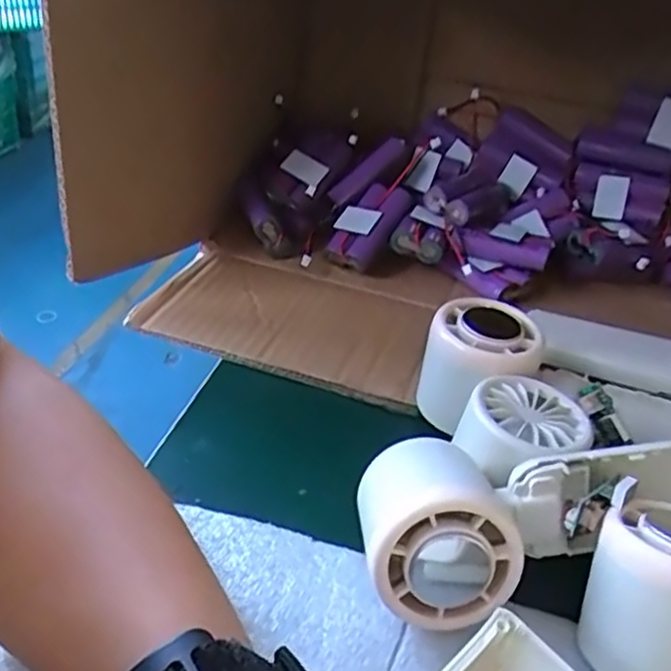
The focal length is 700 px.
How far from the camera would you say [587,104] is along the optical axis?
48.2 cm

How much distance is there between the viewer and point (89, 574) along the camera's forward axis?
0.702 ft

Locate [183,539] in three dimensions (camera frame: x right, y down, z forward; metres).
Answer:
(-0.053, 0.071, 0.244)

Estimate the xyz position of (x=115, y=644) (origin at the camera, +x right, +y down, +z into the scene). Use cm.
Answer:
(-6.2, 8.7, 19.9)

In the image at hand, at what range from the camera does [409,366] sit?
404 mm

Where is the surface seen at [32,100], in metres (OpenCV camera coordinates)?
(-0.988, -0.766, 2.300)

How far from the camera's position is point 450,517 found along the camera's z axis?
25.0 cm

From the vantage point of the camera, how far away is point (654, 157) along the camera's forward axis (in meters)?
0.494

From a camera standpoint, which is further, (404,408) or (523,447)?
(404,408)

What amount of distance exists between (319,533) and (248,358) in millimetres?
132

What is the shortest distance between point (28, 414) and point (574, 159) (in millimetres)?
415

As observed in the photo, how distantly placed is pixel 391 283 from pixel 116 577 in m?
0.312

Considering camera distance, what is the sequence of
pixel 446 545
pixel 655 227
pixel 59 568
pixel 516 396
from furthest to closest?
pixel 655 227 > pixel 516 396 > pixel 446 545 > pixel 59 568

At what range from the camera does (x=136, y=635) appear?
20.0cm

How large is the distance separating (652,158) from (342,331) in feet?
0.851

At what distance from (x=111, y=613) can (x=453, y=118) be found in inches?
17.57

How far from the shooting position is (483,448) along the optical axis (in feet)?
0.951

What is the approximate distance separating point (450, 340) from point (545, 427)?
2.43 inches

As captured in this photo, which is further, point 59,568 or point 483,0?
point 483,0

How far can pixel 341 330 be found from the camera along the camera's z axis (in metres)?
0.430

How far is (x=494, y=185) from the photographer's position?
516mm

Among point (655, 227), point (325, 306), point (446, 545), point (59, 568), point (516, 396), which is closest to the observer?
point (59, 568)

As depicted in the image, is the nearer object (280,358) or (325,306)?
(280,358)
